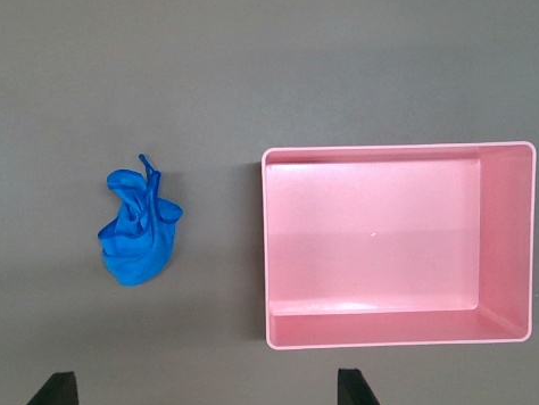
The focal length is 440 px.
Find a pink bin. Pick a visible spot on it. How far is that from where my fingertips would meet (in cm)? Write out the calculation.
Where the fingertips would meet: pixel (207, 378), depth: about 16.4 cm
Pink bin: pixel (394, 328), depth: about 57.4 cm
Ahead = object depth - fingertip depth = 57.4 - 16.4 = 41.0 cm
Right of the fingertips: about 21.6 cm
Down from the fingertips: about 8.5 cm
Distance = sqrt(ahead^2 + right^2 + down^2) = sqrt(41.0^2 + 21.6^2 + 8.5^2) = 47.1 cm
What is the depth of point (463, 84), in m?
0.597
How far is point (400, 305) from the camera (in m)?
0.622
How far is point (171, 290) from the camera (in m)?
0.624
